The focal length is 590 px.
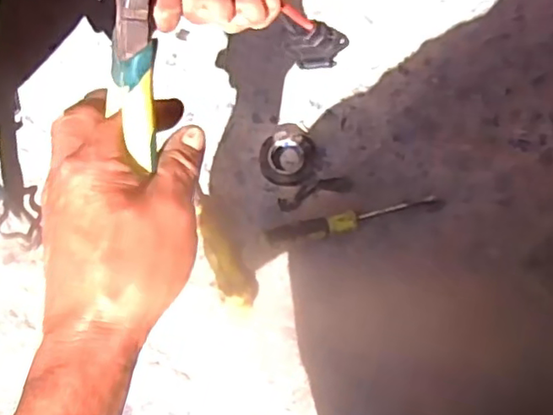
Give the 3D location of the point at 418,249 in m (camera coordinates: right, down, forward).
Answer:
(0.148, 0.044, 0.626)

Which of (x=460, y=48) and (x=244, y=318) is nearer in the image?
(x=244, y=318)

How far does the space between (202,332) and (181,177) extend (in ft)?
1.101

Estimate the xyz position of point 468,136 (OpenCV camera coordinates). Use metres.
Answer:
(0.212, -0.078, 0.659)

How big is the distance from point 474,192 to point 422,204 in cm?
6.0

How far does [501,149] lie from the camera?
2.157ft

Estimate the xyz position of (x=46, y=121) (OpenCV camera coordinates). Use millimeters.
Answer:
(-255, -96, 648)

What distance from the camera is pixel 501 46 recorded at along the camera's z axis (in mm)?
681

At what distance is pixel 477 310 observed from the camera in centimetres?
61.8

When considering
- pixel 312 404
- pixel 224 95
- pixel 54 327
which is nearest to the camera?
pixel 54 327

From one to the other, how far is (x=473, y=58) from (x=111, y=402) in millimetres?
576

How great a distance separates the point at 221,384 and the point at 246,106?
0.976ft

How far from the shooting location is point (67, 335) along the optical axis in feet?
0.835

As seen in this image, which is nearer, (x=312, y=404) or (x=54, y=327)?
(x=54, y=327)

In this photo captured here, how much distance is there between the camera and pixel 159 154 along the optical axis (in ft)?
1.020

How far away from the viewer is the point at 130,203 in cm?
27.2

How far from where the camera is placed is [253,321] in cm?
60.1

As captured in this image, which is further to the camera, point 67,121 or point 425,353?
point 425,353

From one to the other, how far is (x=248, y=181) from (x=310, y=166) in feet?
0.223

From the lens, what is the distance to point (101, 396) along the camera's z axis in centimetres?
25.0

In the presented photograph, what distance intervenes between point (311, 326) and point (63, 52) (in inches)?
16.08

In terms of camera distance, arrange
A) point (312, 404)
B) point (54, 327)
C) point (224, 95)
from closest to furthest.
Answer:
point (54, 327) < point (312, 404) < point (224, 95)

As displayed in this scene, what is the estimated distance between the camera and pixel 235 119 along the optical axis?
0.653 metres
